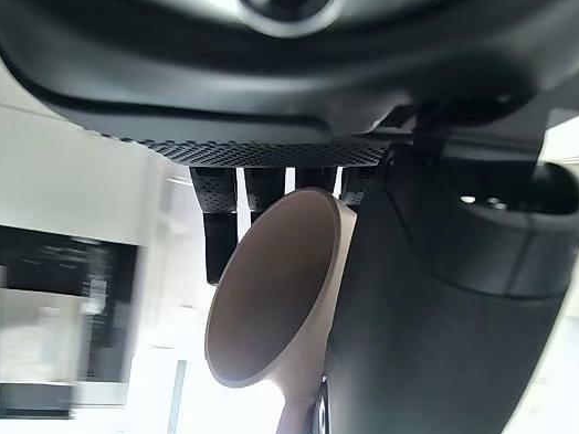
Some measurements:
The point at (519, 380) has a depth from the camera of 5.5 cm.
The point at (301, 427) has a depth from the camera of 8.6 cm.
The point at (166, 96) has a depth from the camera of 5.3 cm.
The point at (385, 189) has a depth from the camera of 6.0 cm.
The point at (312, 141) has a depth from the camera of 7.0 cm.
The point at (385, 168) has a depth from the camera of 6.3 cm.
